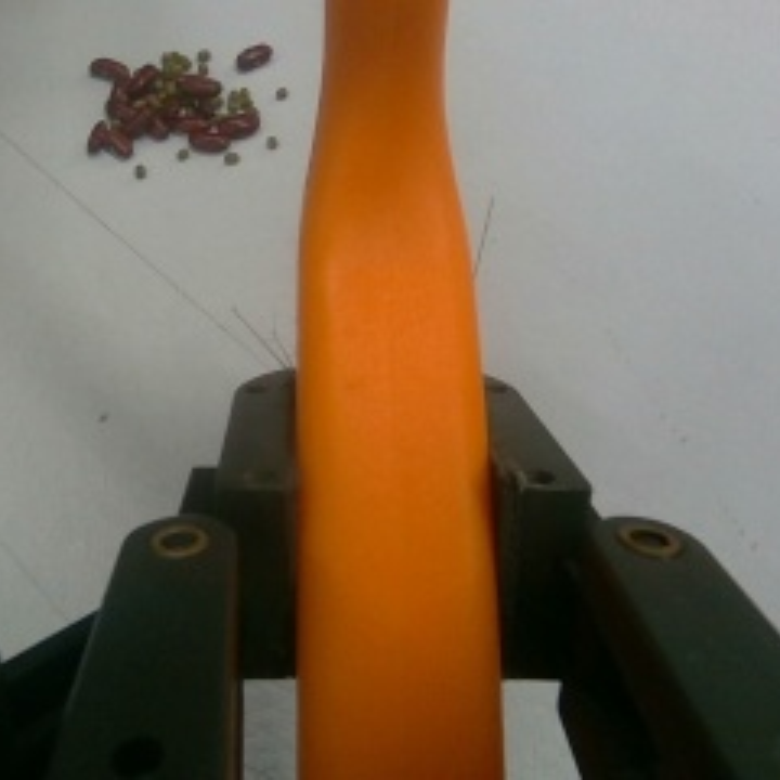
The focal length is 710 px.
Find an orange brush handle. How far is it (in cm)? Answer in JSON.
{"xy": [398, 554], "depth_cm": 7.7}
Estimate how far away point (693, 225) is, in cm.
25.1
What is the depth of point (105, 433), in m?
0.214
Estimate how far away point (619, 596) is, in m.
0.064
